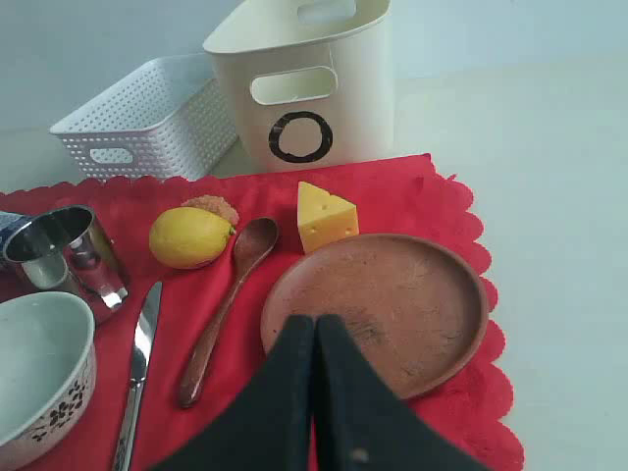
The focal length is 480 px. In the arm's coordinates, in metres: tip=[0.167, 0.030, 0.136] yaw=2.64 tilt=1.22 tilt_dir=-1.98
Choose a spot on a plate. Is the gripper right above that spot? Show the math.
Plate: at (392, 305)
Spot straight below the gripper: below the picture
Offset right in the picture ≈ 0.020 m
Offset up in the picture ≈ 0.139 m
Picture right, in the arm's axes = (cos(yaw), sin(yaw)) = (cos(2.64), sin(2.64)) = (-0.877, 0.481)
Picture up, in the arm's axes = (-sin(yaw), cos(yaw)) = (-0.481, -0.877)
Move = offset right * picture right + offset up * picture up = 0.020 * (-0.877, 0.481) + 0.139 * (-0.481, -0.877) = (-0.084, -0.112) m
Target = tip + move = (0.167, 0.030) + (-0.084, -0.112) = (0.083, -0.082) m
Length of the move = sqrt((-0.084)^2 + (-0.112)^2) = 0.140 m
Lined up (within 0.02 m)? 0.140 >= 0.02, so no
